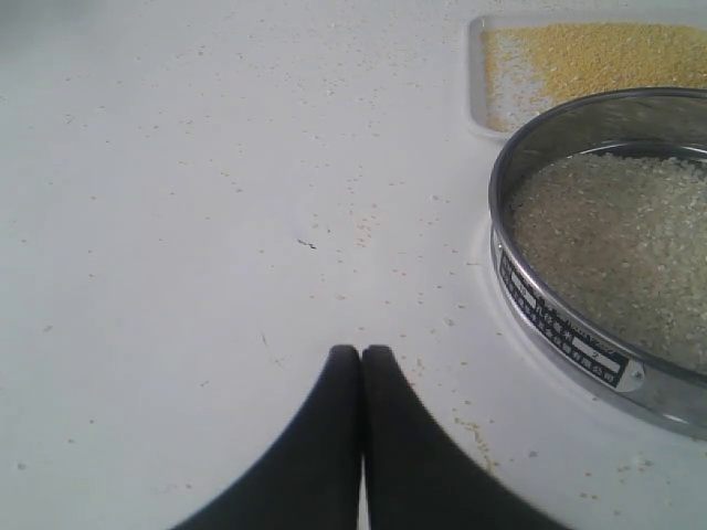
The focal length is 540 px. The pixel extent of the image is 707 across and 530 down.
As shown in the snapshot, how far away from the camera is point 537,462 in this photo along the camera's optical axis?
8.93 inches

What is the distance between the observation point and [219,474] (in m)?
0.231

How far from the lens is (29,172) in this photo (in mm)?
397

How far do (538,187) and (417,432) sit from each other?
277mm

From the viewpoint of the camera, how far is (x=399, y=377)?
0.101m

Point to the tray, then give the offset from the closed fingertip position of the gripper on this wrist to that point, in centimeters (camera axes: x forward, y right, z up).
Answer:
(477,66), offset (33.7, 10.4, 17.7)

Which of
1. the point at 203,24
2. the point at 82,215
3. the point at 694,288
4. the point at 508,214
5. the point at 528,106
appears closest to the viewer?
the point at 694,288

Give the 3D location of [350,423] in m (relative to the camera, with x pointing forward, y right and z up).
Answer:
(0.085, 0.000, -0.028)

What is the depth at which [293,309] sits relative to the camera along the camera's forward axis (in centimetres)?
29.0

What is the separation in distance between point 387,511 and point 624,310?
24.1 cm

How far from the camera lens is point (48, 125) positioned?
0.445m

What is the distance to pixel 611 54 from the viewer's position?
440 mm

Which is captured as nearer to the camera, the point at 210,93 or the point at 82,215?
the point at 82,215

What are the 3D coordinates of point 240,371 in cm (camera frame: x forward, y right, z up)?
(26.5, -5.4, -6.4)

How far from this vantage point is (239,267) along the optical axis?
0.315 meters

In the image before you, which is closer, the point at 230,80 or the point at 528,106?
the point at 528,106

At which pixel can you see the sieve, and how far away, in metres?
(558, 325), 0.235 metres

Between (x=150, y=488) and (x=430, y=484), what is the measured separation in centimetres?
20.0

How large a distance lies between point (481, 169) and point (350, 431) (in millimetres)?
307
